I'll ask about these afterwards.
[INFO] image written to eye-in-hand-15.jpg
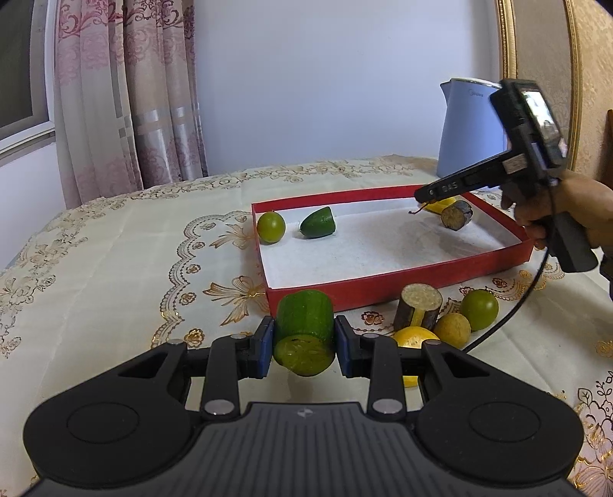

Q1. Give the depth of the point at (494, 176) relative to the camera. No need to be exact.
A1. 21cm.

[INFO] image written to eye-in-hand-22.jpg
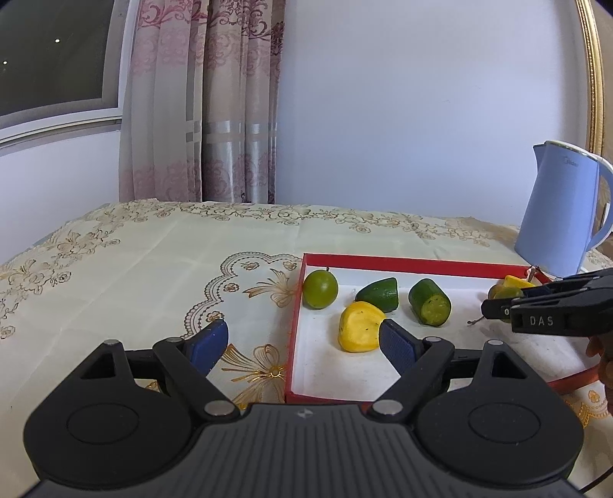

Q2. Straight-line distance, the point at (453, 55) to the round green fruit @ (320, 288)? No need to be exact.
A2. 118cm.

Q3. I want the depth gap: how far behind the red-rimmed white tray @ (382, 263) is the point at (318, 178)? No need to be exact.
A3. 92cm.

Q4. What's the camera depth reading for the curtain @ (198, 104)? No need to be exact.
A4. 72cm.

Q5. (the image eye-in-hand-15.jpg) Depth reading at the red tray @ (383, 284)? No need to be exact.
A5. 23cm.

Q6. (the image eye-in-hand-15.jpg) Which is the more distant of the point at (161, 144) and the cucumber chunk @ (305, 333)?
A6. The point at (161, 144).

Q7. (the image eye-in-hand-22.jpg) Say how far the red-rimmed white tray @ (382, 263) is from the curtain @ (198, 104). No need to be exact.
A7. 73cm.

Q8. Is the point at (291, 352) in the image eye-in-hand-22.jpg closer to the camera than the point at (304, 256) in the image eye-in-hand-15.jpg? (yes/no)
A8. Yes.

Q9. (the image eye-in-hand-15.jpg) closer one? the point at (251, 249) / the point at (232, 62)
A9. The point at (251, 249).

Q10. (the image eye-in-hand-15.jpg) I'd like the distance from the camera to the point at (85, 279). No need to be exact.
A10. 28cm.

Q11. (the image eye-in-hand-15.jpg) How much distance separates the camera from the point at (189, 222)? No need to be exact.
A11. 40cm.

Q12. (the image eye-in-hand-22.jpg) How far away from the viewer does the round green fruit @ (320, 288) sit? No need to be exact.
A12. 26cm.

